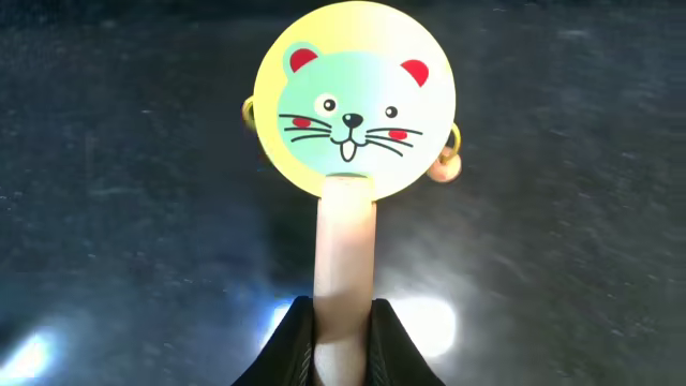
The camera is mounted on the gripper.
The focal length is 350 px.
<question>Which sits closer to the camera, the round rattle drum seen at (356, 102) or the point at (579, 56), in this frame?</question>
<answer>The round rattle drum seen at (356, 102)</answer>
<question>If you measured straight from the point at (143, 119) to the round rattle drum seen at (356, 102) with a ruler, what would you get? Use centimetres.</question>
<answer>15 centimetres</answer>
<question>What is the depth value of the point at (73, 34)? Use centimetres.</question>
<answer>18 centimetres</answer>
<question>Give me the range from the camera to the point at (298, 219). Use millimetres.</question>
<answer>184 millimetres</answer>
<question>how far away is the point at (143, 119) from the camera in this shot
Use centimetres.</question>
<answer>18 centimetres</answer>
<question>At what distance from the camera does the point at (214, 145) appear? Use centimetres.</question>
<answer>18 centimetres</answer>
